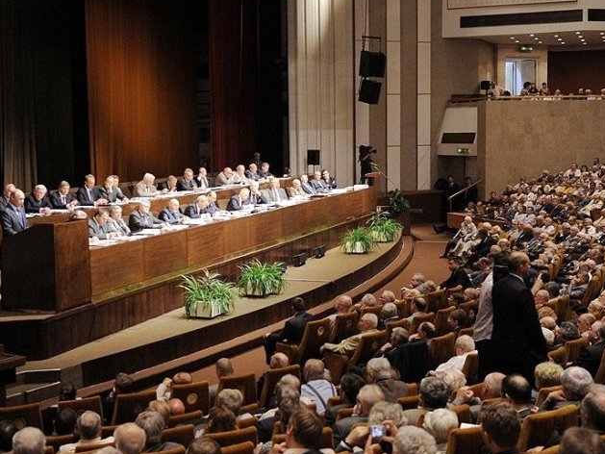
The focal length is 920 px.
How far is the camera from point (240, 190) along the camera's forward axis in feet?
46.9

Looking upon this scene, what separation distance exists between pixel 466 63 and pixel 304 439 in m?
22.4

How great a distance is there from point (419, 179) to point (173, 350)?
1622 cm

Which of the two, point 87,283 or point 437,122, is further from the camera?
point 437,122

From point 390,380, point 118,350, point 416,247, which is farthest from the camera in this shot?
point 416,247

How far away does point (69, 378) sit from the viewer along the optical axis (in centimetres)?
817

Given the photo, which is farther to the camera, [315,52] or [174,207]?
[315,52]

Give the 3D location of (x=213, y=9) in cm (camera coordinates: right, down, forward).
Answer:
(-195, -474, 2003)

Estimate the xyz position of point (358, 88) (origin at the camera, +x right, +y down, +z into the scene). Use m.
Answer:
(1.39, -3.46, 23.04)

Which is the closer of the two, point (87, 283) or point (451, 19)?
point (87, 283)

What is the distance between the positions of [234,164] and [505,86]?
1025 centimetres

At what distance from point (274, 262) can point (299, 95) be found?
9097 mm

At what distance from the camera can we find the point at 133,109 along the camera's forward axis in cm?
1836

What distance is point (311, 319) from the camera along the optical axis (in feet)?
29.4

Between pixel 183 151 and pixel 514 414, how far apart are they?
1717cm

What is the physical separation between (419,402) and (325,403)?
3.01 ft

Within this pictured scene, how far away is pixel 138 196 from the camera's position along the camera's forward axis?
14762 mm

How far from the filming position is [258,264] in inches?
461

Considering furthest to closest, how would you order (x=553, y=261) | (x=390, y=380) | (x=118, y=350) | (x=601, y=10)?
(x=601, y=10), (x=553, y=261), (x=118, y=350), (x=390, y=380)

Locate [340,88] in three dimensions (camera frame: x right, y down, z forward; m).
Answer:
(0.92, -3.38, 22.63)

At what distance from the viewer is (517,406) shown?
481 cm

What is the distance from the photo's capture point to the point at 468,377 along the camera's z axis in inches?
253

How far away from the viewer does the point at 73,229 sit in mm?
8911
